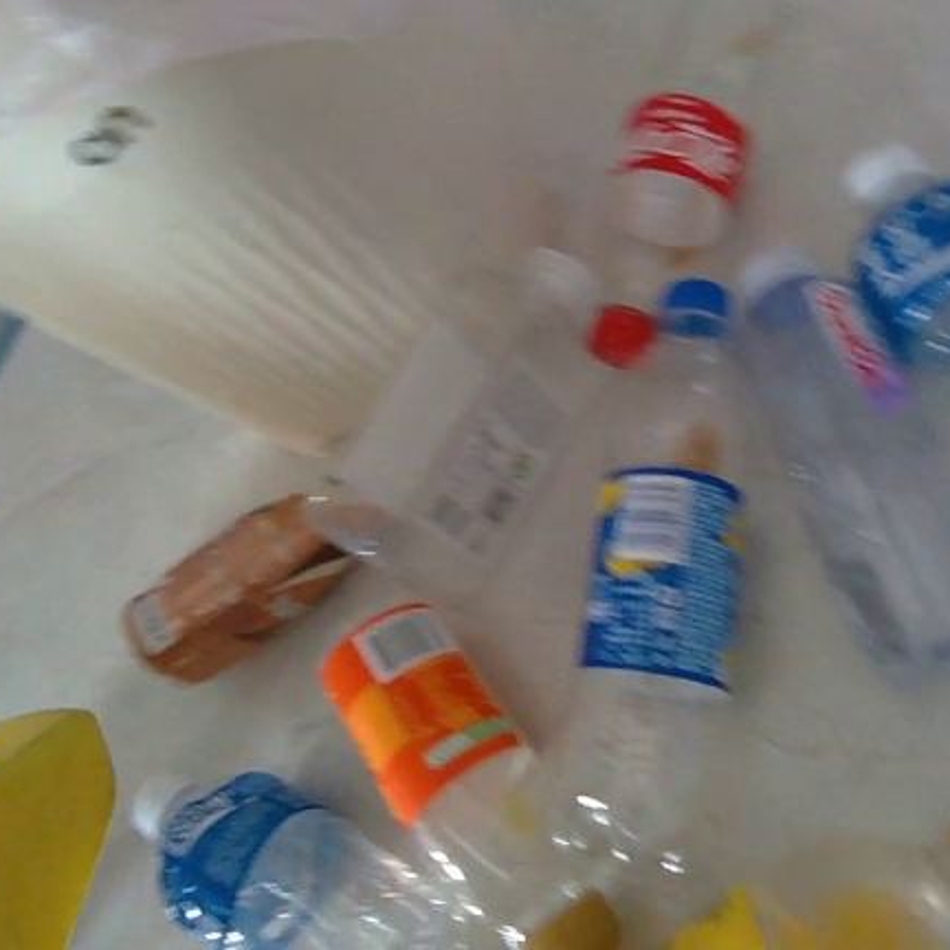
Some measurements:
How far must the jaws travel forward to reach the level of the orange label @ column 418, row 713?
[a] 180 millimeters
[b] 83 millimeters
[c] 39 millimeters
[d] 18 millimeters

[a] 180 millimeters

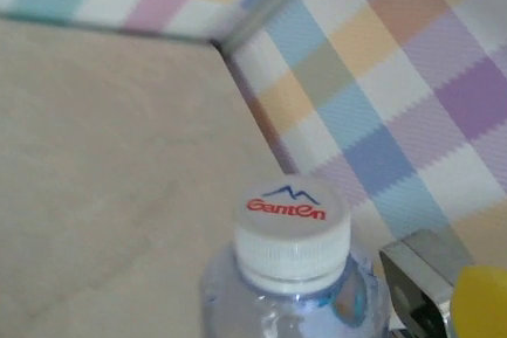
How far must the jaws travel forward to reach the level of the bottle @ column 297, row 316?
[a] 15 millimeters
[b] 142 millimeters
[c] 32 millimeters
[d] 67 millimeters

[c] 32 millimeters

